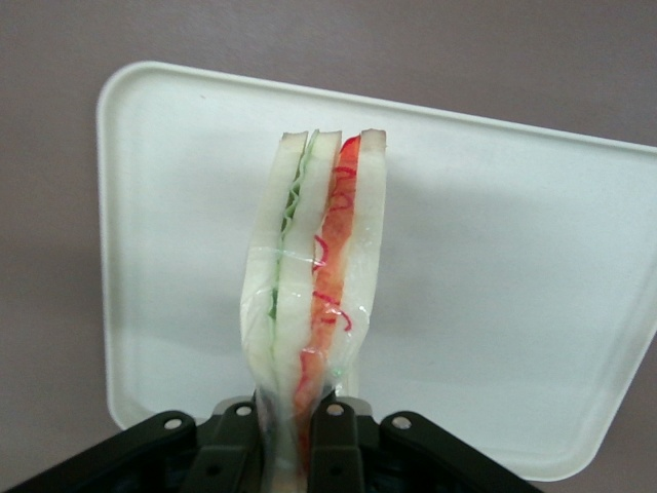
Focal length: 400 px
Depth check: which is nearer the camera, the point at (144, 302) or the sandwich at (316, 277)?
The sandwich at (316, 277).
nearer the camera? the point at (119, 456) or the tray at (513, 288)
The point at (119, 456).
How far is the point at (476, 476) from me, looking through this camera? (Unit: centimetres)
~8.9 cm.
Report the depth value at the point at (134, 315). (Unit: centimetres)
~27.7 cm.
How long would a straight line from the tray at (513, 288) to the point at (155, 151) be? (Unit: centimetres)
~25.1 cm.
